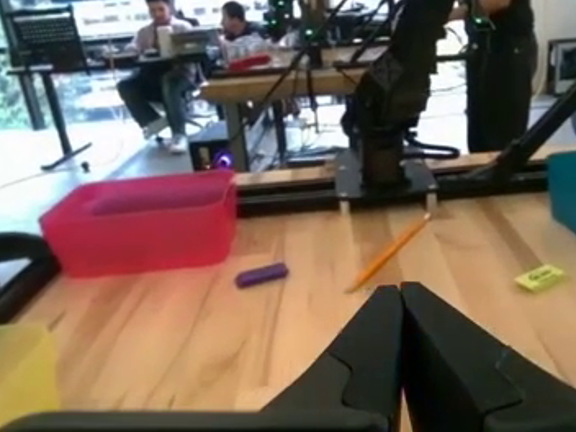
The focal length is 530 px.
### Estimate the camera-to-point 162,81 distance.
3.60 m.

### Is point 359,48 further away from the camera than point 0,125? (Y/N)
N.

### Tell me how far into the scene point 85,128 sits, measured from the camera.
4.10 m.

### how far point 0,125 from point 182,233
4.31 m.

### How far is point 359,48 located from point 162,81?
1.99 m.

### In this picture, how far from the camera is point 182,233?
0.55 m.

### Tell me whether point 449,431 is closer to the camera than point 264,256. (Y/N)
Y.

